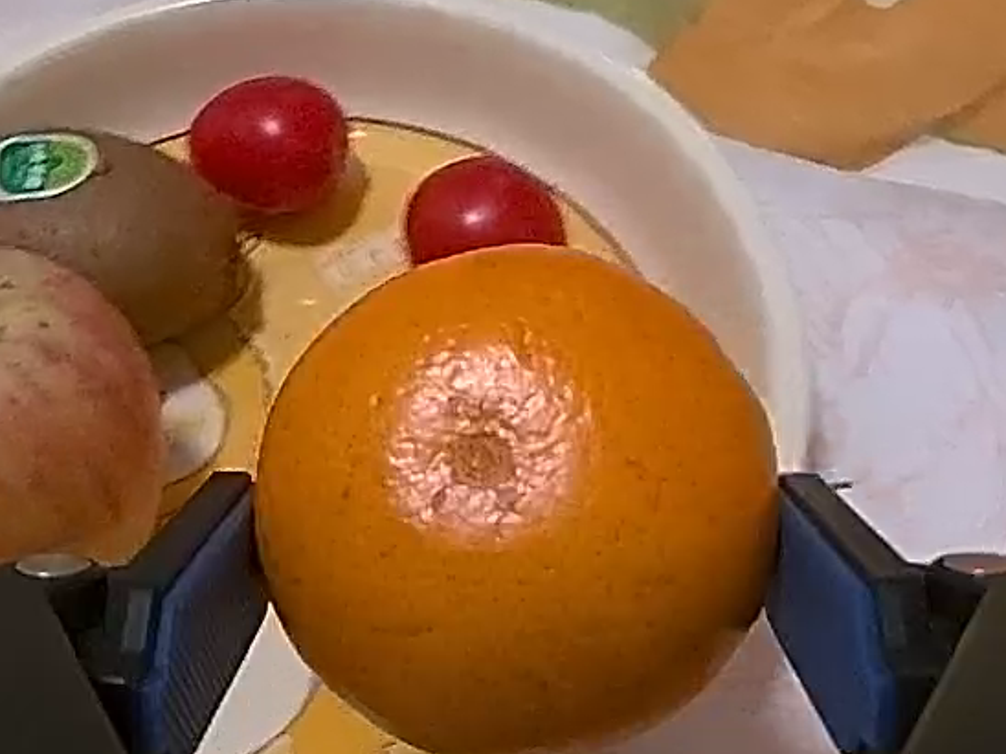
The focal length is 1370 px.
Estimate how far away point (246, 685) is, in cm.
22.2
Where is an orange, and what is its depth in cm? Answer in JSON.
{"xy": [520, 476], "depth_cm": 12.0}
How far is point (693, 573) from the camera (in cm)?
12.0
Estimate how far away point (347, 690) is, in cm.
12.4
